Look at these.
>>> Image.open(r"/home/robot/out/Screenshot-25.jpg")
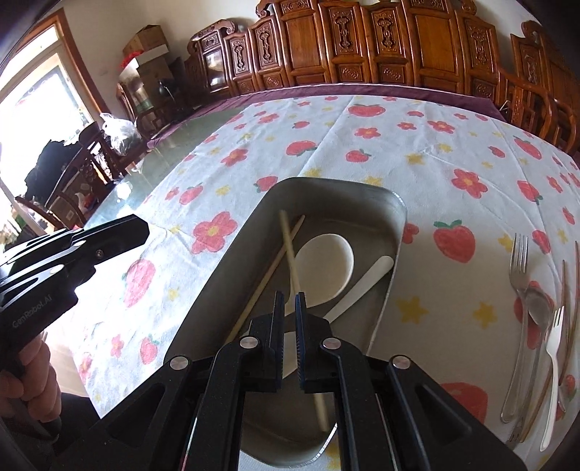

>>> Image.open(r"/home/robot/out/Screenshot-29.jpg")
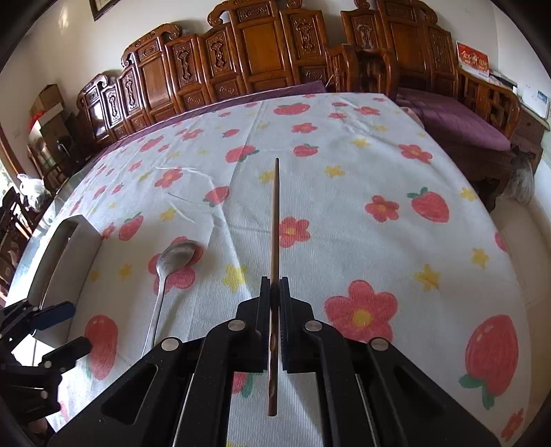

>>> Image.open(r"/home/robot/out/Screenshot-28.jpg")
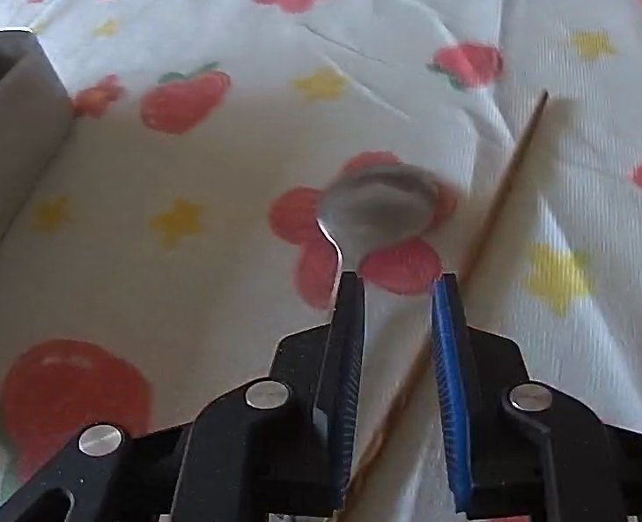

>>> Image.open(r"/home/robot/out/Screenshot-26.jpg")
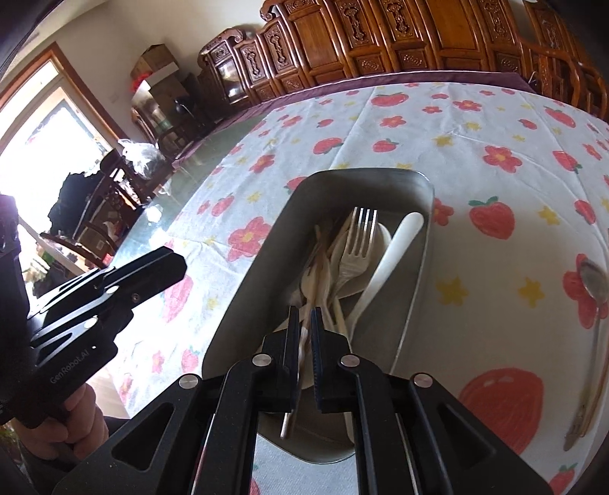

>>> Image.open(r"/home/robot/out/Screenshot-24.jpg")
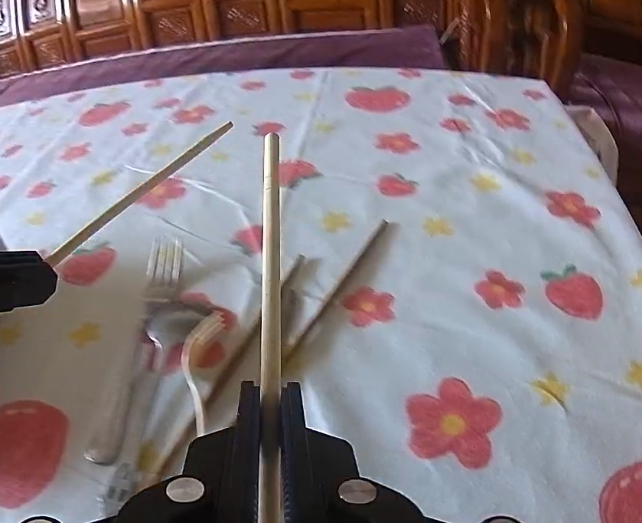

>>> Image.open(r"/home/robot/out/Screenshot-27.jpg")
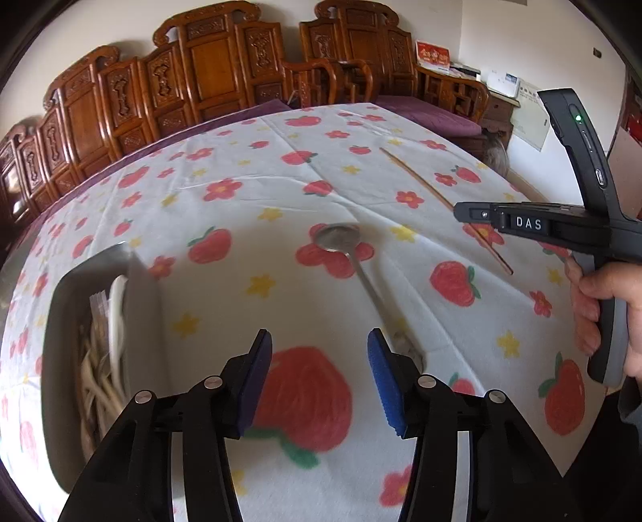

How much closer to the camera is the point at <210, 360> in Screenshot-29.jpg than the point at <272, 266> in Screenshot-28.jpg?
14.0 centimetres
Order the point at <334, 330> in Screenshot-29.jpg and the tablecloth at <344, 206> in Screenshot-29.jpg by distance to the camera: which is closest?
the point at <334, 330> in Screenshot-29.jpg
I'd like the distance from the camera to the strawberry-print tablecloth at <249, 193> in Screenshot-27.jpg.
roughly 28.8 centimetres
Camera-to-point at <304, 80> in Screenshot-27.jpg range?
roughly 73.8 centimetres
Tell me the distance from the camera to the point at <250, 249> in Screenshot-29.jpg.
roughly 19.2 centimetres
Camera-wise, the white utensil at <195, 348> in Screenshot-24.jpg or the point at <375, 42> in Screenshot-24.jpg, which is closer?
the white utensil at <195, 348> in Screenshot-24.jpg
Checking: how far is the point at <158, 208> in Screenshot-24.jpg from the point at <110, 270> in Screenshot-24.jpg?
roughly 8.3 centimetres
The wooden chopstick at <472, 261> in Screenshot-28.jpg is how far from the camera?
roughly 18.2 centimetres
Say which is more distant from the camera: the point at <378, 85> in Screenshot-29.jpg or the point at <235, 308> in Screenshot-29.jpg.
the point at <378, 85> in Screenshot-29.jpg
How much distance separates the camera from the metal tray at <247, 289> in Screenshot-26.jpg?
roughly 17.5 centimetres
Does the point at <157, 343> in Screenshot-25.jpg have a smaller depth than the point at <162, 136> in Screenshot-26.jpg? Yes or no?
yes
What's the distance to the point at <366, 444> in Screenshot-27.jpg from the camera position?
roughly 12.6 centimetres
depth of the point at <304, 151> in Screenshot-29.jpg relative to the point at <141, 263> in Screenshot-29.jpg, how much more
roughly 7.2 centimetres
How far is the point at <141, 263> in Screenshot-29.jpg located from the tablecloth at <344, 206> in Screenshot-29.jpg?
roughly 23.1 centimetres
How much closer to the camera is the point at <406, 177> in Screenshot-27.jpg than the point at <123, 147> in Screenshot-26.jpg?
106.1 centimetres
